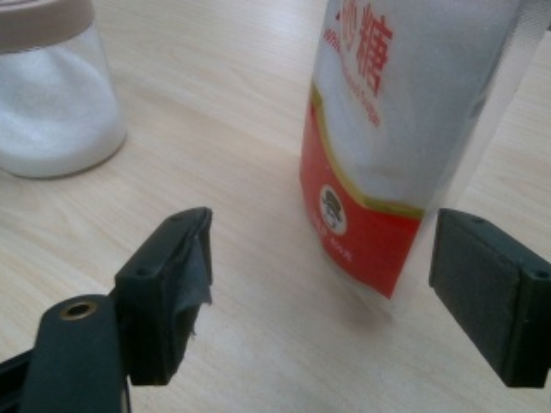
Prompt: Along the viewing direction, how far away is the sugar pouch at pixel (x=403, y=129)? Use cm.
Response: 11.5 cm

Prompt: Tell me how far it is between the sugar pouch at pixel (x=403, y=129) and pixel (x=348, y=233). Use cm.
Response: 5.7 cm

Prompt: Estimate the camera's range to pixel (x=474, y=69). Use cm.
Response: 9.3 cm

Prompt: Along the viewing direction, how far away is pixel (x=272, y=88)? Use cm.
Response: 30.4 cm

